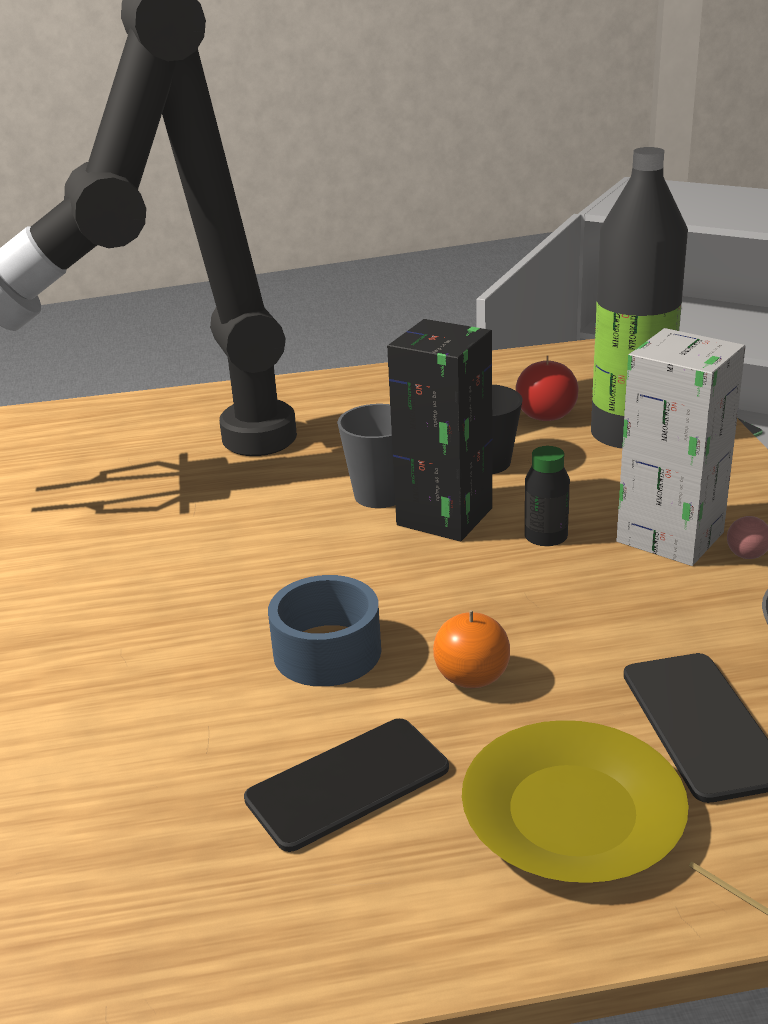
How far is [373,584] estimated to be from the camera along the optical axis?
1079 millimetres

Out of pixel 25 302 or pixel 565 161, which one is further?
pixel 565 161

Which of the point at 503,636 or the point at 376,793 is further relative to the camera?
the point at 503,636

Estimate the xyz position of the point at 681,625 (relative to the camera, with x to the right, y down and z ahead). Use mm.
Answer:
(255, 97, 1002)

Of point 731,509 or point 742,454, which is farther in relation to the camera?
point 742,454

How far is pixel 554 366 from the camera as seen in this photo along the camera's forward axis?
51.89 inches

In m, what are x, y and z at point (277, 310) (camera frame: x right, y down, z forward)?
(-0.382, -0.723, 4.189)

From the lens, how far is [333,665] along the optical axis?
94.5 centimetres

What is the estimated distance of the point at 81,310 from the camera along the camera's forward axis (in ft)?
14.067

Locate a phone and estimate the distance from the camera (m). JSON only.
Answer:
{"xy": [344, 784], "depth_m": 0.846}

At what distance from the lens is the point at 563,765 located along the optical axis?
858mm

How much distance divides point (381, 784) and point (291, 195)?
151.88 inches

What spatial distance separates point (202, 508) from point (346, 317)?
2963 millimetres

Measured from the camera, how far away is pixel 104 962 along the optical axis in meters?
0.734

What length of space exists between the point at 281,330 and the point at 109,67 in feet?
10.492

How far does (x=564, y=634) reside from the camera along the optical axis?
3.280 ft

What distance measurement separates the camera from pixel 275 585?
42.73 inches

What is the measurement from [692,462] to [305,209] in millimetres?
3658
